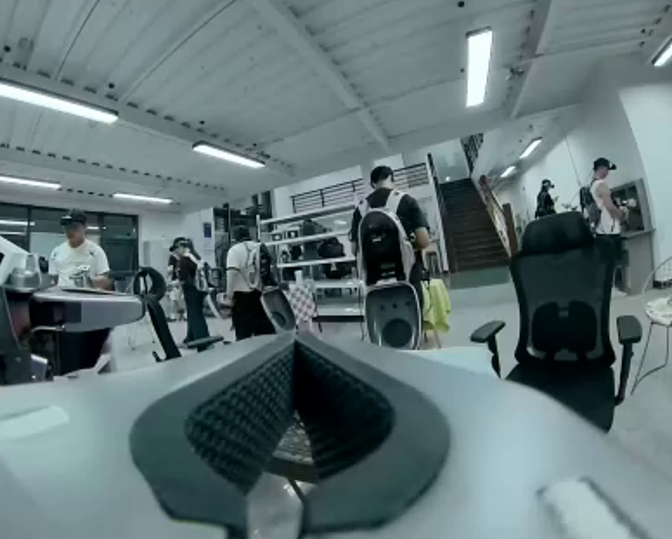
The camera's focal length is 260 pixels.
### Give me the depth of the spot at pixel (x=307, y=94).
2.426 m

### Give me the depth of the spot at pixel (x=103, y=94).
1.550 m

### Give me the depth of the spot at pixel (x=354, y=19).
1.478 m

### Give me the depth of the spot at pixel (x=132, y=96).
1.722 m

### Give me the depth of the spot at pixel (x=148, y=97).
1.826 m

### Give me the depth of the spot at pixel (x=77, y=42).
0.886 m

